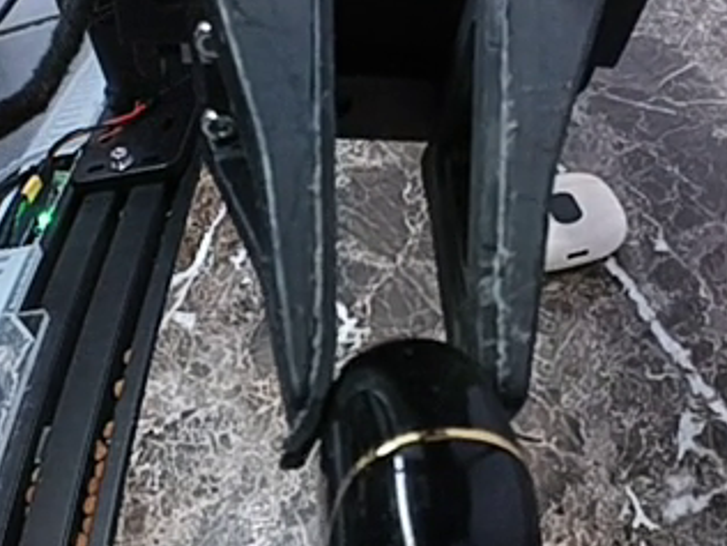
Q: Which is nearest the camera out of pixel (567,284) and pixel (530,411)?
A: Pixel (530,411) is closest.
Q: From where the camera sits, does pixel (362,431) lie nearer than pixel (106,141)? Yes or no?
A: Yes.
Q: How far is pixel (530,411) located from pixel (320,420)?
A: 187 mm
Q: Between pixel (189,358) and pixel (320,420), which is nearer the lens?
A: Should be pixel (320,420).
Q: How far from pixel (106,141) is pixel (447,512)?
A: Looks like 419 mm.
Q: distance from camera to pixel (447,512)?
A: 72 mm or so.
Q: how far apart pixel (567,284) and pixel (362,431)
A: Looks like 241 mm.
